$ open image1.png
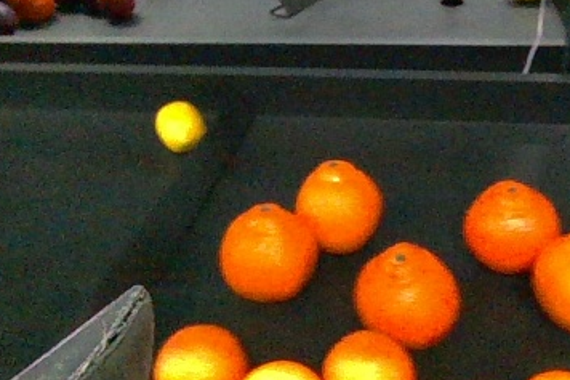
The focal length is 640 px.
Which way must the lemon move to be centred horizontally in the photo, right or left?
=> right
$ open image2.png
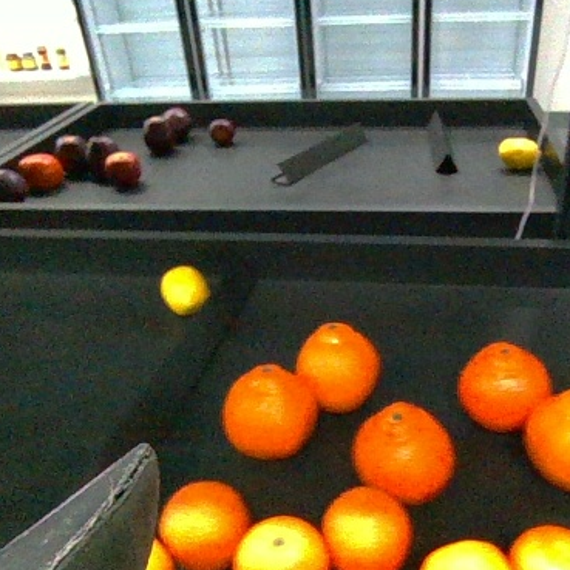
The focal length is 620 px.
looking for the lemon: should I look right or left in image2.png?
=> left
